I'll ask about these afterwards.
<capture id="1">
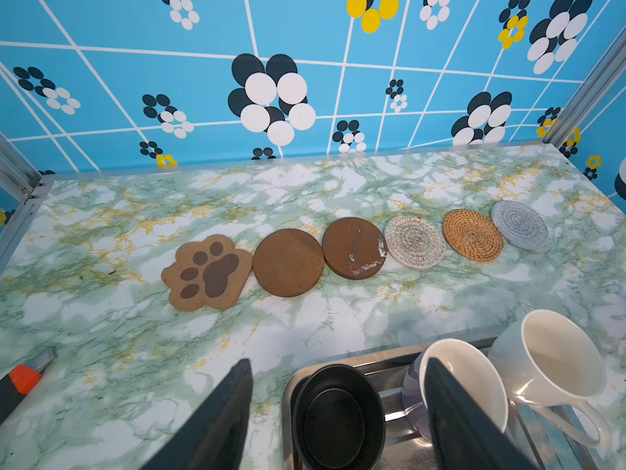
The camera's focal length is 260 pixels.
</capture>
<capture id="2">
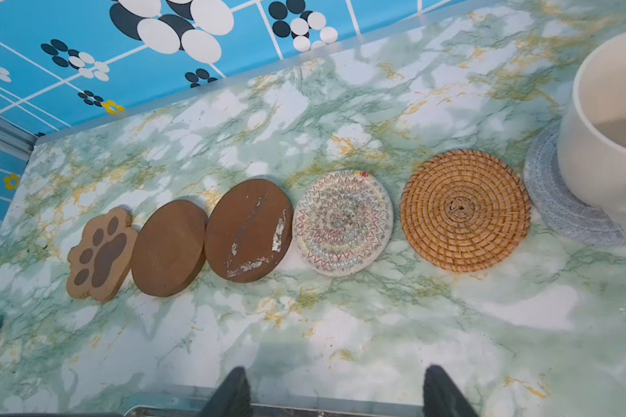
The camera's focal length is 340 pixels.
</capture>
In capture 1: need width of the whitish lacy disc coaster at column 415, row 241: 10.5 cm.
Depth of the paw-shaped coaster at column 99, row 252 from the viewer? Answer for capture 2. 44.6 cm.
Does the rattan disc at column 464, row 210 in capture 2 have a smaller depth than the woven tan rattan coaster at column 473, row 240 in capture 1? Yes.
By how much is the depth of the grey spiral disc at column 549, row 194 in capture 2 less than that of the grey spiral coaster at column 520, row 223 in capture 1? 23.0 cm.
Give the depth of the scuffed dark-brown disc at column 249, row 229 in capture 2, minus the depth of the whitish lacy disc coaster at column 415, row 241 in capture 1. -9.5 cm.
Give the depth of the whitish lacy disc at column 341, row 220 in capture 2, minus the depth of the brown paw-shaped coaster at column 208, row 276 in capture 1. -5.7 cm.
